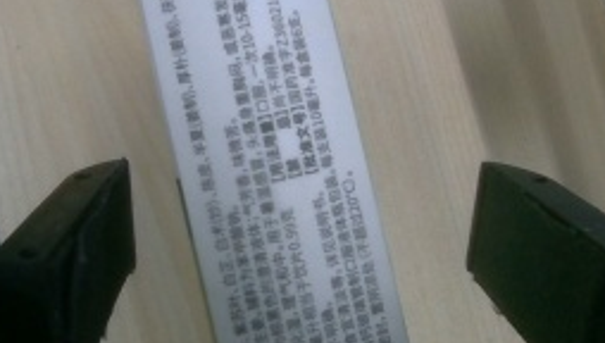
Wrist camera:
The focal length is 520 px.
Out of point x=1, y=122 and point x=244, y=27, closest to the camera is point x=244, y=27.
The image puts point x=420, y=96 at a depth of 0.177 m.
Looking at point x=499, y=115 and point x=565, y=298, the camera sits closer to point x=565, y=298.
As the crow flies, point x=565, y=298 to point x=503, y=79 is 0.115 m.
From where the picture was taken, point x=482, y=337 is about 0.181 m away.
distance from point x=244, y=27 to point x=420, y=96 is roughly 0.112 m
